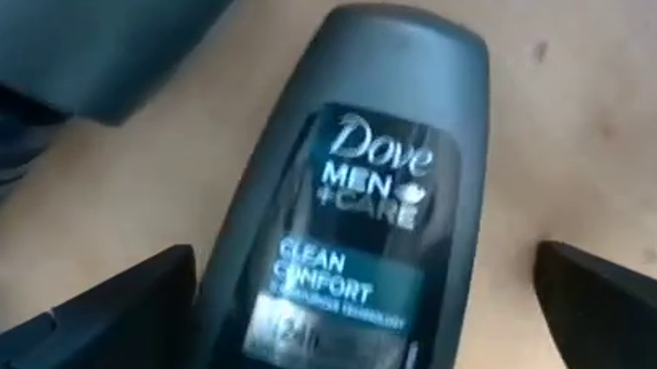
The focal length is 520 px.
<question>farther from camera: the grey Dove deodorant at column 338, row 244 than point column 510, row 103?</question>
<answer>no</answer>
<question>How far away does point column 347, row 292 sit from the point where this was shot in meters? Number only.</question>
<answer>0.085</answer>
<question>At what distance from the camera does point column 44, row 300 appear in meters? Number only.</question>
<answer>0.126</answer>
